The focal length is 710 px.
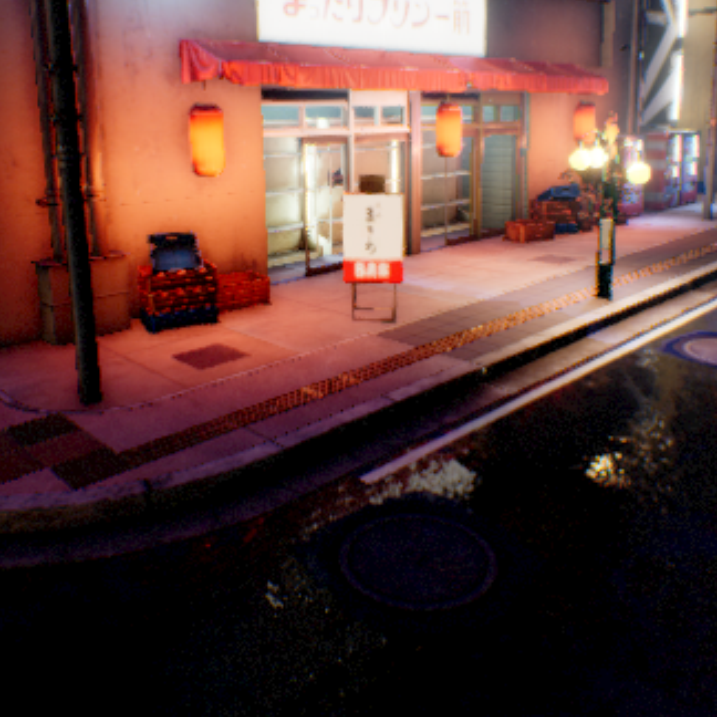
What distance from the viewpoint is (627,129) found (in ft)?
59.5

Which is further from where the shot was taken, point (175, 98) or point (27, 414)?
point (175, 98)

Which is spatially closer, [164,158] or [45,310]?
[45,310]

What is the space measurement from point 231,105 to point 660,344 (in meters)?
6.73

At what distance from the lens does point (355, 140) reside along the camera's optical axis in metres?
12.1

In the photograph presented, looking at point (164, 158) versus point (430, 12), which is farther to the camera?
point (430, 12)

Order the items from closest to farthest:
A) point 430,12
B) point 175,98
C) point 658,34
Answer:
1. point 175,98
2. point 430,12
3. point 658,34

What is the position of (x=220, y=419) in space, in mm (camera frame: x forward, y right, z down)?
(6557, -1274, 516)

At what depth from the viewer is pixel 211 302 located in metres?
9.33

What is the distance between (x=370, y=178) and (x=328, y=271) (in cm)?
345

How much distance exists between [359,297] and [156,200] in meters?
3.31

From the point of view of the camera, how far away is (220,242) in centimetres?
1042

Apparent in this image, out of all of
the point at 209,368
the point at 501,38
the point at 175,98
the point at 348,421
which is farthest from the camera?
the point at 501,38

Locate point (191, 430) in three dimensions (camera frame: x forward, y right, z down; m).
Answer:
(6.34, -1.48, 0.60)

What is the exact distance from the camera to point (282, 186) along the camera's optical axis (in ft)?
43.7

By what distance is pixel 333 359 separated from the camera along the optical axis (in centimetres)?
807

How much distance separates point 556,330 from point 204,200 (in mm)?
5207

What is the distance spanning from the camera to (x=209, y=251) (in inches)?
406

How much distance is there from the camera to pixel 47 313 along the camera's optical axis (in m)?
8.63

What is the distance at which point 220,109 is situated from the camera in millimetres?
9101

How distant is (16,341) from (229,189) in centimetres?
364

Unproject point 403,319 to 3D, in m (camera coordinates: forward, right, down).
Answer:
(9.56, 0.59, -0.57)

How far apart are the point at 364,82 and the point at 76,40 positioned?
14.1 feet
